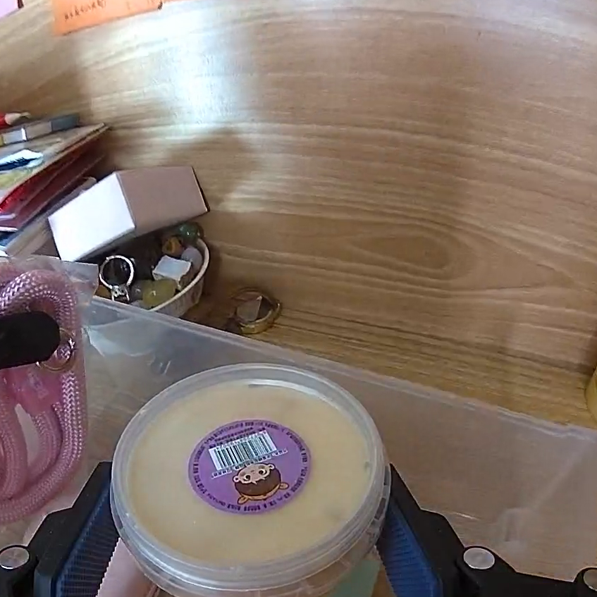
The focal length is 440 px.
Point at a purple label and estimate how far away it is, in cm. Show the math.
Location: (251, 466)
Endpoints: (188, 466), (309, 466)
Size in the image = 309 - 188 = 121 px
Physical size ≈ 2.9 cm
Distance = focal length · physical size / size in the image = 440 · 2.9 / 121 = 10.5 cm
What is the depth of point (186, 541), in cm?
8.5
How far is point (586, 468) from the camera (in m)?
0.113
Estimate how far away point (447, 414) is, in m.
0.147
